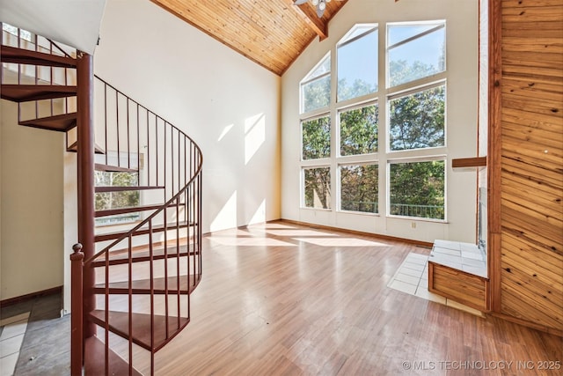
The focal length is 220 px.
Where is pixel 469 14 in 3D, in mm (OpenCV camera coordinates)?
(3520, -3248, 4180)

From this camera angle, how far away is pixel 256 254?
166 inches

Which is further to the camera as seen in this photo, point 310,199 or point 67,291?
point 310,199

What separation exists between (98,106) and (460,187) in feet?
22.3

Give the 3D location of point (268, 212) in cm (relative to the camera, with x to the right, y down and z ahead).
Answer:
(-42, 80, 726)

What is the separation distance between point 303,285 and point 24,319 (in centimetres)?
310

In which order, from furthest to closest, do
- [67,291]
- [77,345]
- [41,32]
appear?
[67,291], [41,32], [77,345]

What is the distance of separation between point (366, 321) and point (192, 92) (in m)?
5.53

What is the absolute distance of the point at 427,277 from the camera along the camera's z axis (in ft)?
10.4

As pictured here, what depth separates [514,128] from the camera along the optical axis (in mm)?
2199

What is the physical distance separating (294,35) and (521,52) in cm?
562

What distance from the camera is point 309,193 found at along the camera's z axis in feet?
22.8

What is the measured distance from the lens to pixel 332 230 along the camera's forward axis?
20.4 feet

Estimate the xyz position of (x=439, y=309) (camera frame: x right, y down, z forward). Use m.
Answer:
(1.73, 1.33, 2.44)

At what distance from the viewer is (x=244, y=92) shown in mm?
6441

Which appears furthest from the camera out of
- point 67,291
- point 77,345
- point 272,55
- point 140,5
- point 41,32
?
point 272,55

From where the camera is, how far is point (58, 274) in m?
3.01

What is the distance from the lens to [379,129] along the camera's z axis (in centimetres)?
534

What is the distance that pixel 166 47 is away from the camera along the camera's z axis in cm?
482

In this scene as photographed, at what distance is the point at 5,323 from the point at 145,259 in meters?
1.81

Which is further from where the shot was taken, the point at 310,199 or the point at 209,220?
the point at 310,199

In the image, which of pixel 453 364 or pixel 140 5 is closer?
pixel 453 364

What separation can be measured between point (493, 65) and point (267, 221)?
6.08 metres
